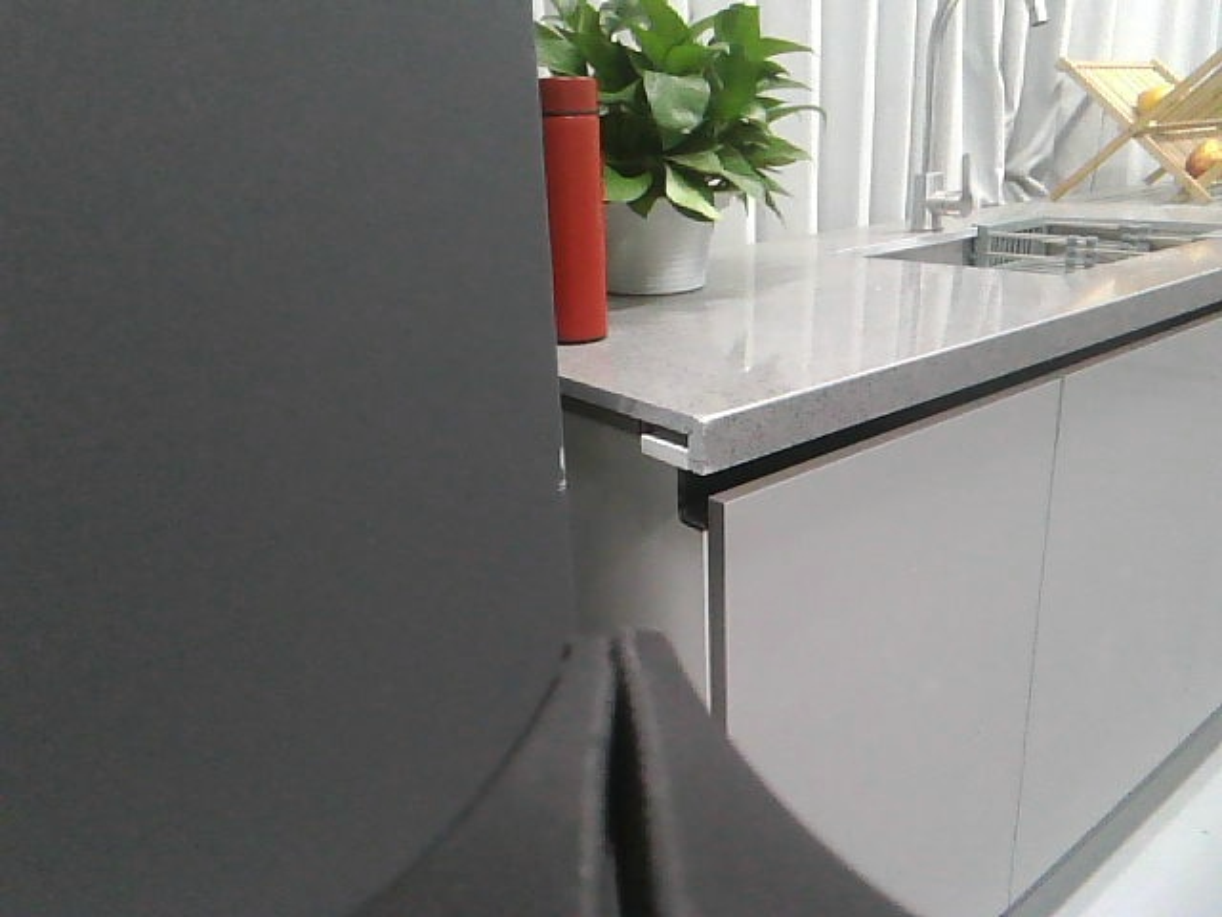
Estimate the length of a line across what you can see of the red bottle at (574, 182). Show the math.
Physical size ~ 23.7 cm
Endpoints: (568, 76), (583, 341)
Size in the image = sqrt((583 - 568)**2 + (341 - 76)**2) = 265 px
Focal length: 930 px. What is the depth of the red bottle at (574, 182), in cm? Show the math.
Depth = focal length * physical size / size in the image = 930 * 23.7 / 265 = 83.2 cm
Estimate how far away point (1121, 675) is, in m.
1.18
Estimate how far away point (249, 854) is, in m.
0.47
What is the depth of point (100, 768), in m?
0.41
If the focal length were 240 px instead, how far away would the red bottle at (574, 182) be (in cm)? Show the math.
Depth = focal length * physical size / size in the image = 240 * 23.7 / 265 = 21.5 cm
